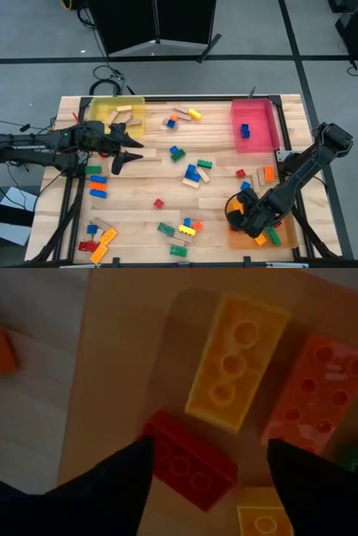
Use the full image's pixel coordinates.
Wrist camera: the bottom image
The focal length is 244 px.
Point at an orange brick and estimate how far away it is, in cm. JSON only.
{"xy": [319, 394], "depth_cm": 11.8}
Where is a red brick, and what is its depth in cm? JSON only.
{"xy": [189, 465], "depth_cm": 14.3}
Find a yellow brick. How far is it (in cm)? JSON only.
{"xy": [237, 361], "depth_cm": 12.2}
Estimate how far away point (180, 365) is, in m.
0.153
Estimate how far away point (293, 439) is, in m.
0.127
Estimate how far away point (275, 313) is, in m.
0.112
